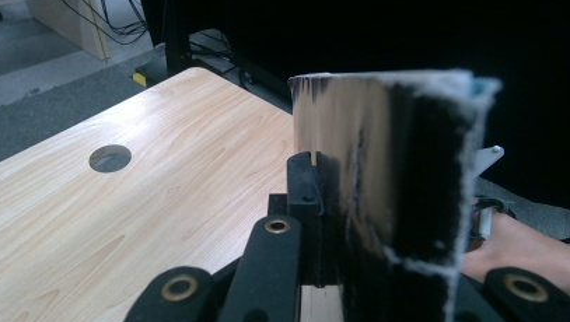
The spot at (231, 307) or the spot at (496, 224), which one's closer?

spot at (231, 307)

Find the depth of the spot at (234, 77). (in inches)

64.5

Is it the spot at (248, 80) or the spot at (276, 287) that's closer to the camera?

spot at (276, 287)

How far does the spot at (248, 52) sit from the spot at (496, 224) (inches)?

56.1

What's the depth to the spot at (248, 52) (inches)?

60.2

I need to know if the spot at (13, 142) is closer than 90 inches to the camera.

Yes

